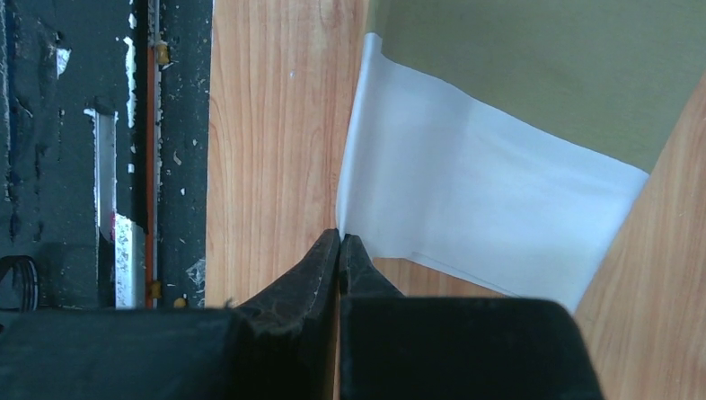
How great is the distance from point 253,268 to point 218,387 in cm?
16.4

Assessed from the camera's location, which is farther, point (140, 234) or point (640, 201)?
point (140, 234)

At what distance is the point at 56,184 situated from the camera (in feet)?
0.642

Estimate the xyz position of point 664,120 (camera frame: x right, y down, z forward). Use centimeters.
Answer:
(13.8, -3.5, 16.7)

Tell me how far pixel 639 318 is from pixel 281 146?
0.618 ft

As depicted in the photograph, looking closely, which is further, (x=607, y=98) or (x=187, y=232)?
(x=187, y=232)

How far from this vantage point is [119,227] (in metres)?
0.198

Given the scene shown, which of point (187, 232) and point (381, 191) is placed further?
point (187, 232)

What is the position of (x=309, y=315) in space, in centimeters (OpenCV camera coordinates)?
(-0.8, 2.2, 7.4)

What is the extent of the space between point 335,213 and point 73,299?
0.486ft

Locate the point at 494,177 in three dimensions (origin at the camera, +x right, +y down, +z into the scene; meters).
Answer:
(0.064, -0.010, 0.173)

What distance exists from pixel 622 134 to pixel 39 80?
0.910ft

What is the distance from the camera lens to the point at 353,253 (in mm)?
121

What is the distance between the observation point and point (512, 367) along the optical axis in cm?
3.0

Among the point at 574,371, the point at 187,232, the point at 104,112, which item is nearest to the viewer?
the point at 574,371

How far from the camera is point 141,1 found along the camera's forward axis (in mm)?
187

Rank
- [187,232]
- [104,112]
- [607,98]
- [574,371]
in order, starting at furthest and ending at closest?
1. [187,232]
2. [104,112]
3. [607,98]
4. [574,371]

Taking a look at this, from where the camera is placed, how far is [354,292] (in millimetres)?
89

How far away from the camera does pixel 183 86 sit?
0.206 metres

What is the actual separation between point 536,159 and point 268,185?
0.408ft

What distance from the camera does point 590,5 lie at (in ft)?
0.526

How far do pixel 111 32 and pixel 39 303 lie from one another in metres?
0.143

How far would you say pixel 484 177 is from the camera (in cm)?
17.4
